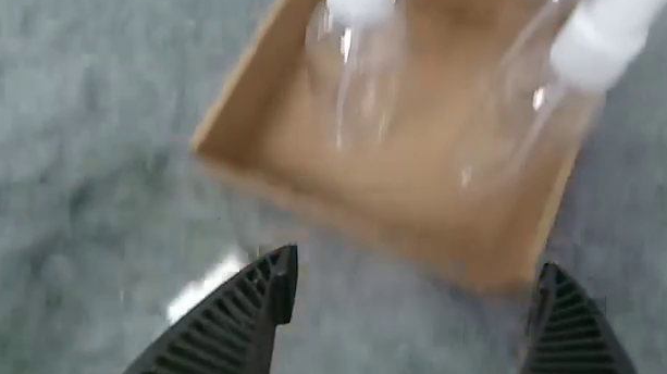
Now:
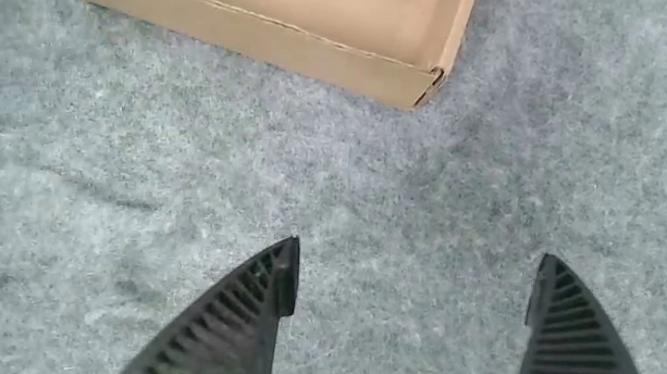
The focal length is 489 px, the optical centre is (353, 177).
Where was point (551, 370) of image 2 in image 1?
on the gripper
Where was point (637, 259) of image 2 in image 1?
out of view
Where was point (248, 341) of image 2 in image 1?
on the gripper
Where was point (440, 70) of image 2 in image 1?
[521, 282]
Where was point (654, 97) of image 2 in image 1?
out of view
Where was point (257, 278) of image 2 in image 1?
on the gripper
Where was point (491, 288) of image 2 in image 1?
out of view
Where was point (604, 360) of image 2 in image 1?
on the gripper
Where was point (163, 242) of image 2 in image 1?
out of view
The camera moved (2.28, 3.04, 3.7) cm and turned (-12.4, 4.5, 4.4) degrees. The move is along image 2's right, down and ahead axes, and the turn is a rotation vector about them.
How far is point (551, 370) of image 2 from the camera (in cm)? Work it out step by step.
Same point in image 1: it moves with the camera, so can't triangulate
Depth by eye ≈ 8.8 cm
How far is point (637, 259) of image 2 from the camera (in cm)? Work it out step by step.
Same point in image 1: out of view, so can't triangulate
Depth by eye ≈ 21.4 cm
